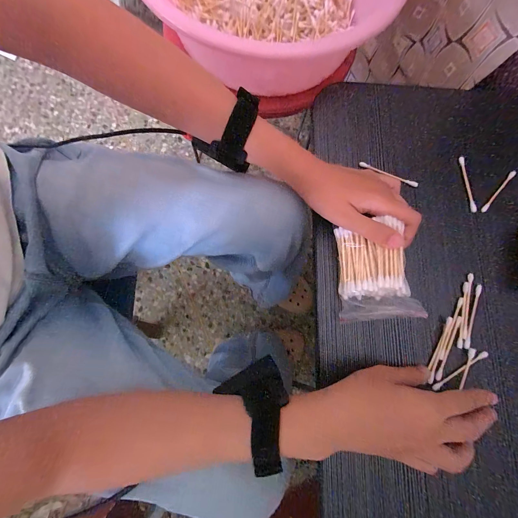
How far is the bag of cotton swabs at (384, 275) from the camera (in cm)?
24.8
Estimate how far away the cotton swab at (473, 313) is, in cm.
26.7
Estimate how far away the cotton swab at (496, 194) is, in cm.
30.3
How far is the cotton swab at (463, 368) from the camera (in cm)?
25.7
